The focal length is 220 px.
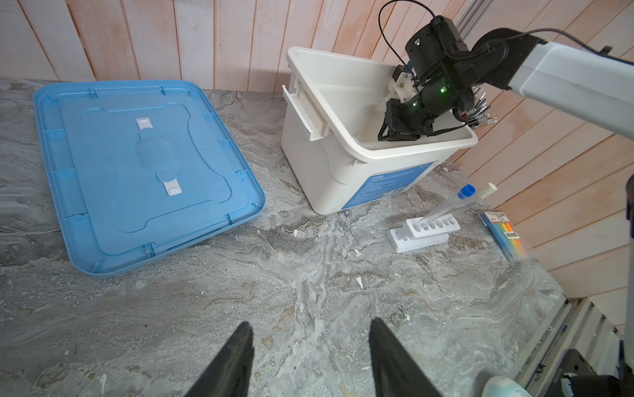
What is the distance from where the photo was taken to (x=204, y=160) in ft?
1.261

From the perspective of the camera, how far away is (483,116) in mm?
533

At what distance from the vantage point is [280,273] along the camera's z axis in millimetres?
334

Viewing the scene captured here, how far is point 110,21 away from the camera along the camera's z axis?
35.8 centimetres

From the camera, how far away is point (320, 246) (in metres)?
0.381

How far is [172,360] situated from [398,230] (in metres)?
0.402

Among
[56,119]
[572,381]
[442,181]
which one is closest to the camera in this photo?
[56,119]

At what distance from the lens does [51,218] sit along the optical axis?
0.898 ft

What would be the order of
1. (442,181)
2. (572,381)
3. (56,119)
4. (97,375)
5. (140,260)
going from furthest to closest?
(442,181)
(572,381)
(56,119)
(140,260)
(97,375)

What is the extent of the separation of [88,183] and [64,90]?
0.186 meters

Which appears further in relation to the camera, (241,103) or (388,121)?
(241,103)

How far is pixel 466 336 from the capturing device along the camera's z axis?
0.385 m

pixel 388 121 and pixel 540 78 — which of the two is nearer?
pixel 540 78

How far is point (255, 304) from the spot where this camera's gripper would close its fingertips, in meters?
0.230

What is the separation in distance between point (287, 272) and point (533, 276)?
2.033ft

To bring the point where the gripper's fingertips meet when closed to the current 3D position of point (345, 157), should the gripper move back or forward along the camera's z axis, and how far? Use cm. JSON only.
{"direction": "forward", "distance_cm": 19.7}

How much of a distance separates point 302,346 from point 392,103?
16.97 inches

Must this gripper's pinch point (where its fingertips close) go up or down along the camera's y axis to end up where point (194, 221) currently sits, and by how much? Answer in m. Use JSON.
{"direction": "up", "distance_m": 0.028}

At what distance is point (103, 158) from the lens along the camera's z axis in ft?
1.080

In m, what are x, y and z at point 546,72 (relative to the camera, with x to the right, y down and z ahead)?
(0.295, -0.155, 0.278)

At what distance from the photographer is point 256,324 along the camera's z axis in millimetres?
288

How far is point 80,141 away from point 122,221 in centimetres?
15.0

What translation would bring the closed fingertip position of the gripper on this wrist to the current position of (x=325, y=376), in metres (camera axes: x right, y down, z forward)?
(0.020, 0.153, 0.189)

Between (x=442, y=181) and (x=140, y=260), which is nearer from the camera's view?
(x=140, y=260)

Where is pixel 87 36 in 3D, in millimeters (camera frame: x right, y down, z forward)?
(-360, -255, 359)

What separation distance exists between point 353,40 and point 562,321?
2.595 feet

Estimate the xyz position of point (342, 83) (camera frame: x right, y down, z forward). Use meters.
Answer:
(0.065, -0.229, 0.447)
